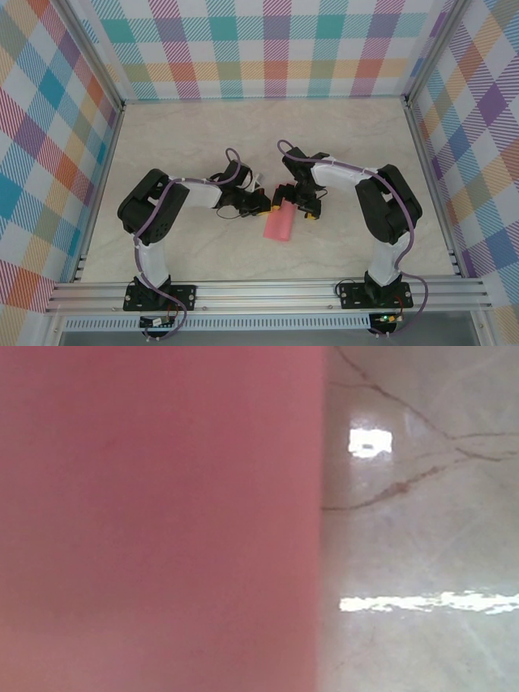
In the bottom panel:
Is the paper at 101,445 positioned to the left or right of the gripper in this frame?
left
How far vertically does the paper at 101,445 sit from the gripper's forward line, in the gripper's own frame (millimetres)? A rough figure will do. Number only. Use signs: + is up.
39
